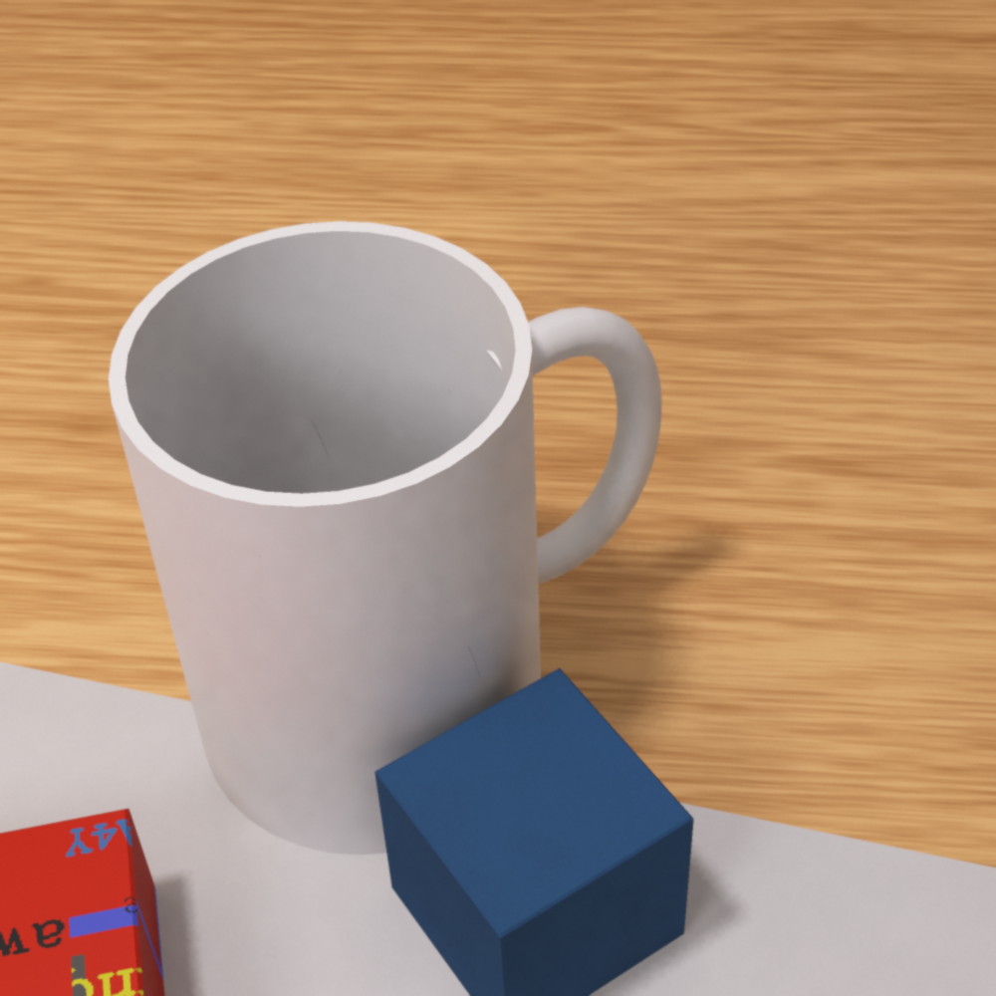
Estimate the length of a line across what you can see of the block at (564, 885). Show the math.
True span ~ 6.1 cm
Edges: (459, 724), (621, 973)
Apparent span = sqrt((621 - 459)**2 + (973 - 724)**2) = 297 px
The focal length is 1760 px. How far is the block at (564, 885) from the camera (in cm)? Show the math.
Distance = focal length * true span / apparent span = 1760 * 6.1 / 297 = 36.1 cm
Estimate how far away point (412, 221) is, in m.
0.533
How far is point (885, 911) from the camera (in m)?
0.368
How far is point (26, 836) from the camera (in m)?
0.350
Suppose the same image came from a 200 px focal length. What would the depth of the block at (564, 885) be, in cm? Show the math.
Distance = focal length * true span / apparent span = 200 * 6.1 / 297 = 4.1 cm
